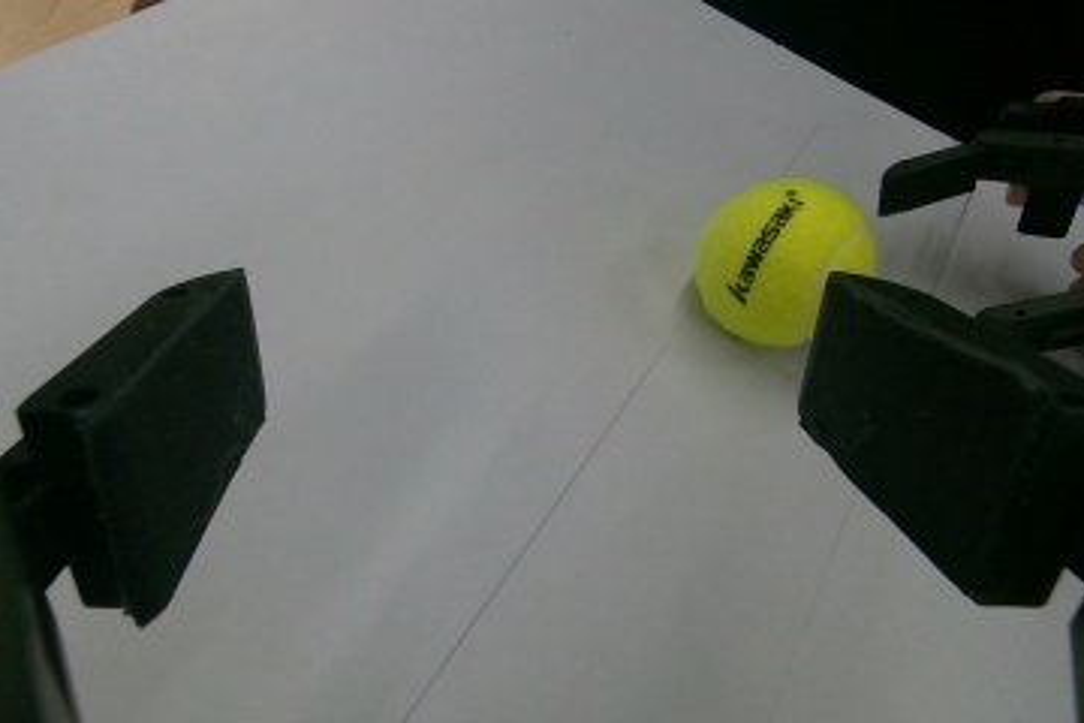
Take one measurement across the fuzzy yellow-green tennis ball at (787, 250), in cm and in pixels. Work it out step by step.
Actual size ≈ 6.6 cm
Opposite edges: (718, 320), (845, 193)
Apparent size = sqrt((845 - 718)^2 + (320 - 193)^2) = 180 px
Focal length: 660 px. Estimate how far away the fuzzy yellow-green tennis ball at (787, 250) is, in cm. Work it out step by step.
Distance = focal length * actual size / apparent size = 660 * 6.6 / 180 = 24.2 cm
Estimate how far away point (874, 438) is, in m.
0.086
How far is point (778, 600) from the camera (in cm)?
22.6
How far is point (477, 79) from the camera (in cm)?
34.4
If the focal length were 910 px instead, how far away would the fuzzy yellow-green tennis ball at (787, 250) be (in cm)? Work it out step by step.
Distance = focal length * actual size / apparent size = 910 * 6.6 / 180 = 33.4 cm
